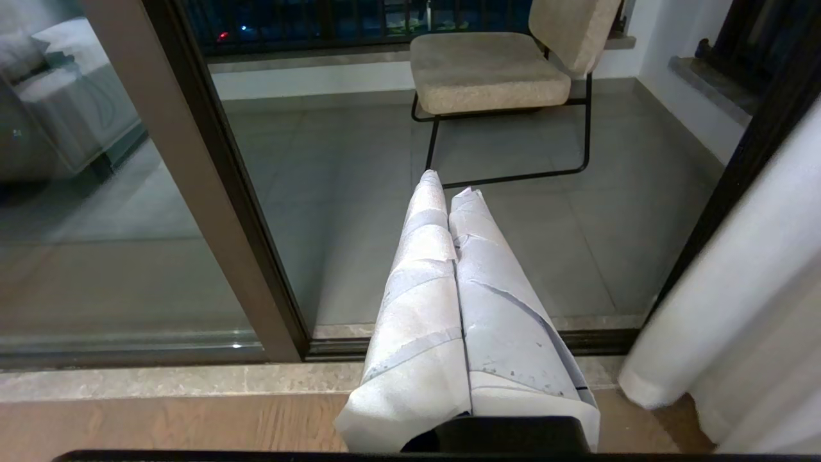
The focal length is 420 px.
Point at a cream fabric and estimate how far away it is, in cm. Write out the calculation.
Location: (483, 71)
Edge pixels: (413, 75), (553, 65)
Apparent span = sqrt((553 - 413)^2 + (75 - 65)^2) = 140 px
True span ≈ 52.0 cm
Depth = focal length * true span / apparent span = 420 * 52.0 / 140 = 156.0 cm
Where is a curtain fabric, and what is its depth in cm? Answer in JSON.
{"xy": [728, 345], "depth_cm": 77.5}
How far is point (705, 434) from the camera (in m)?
0.900
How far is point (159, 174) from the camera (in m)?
1.732
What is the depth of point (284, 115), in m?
2.172
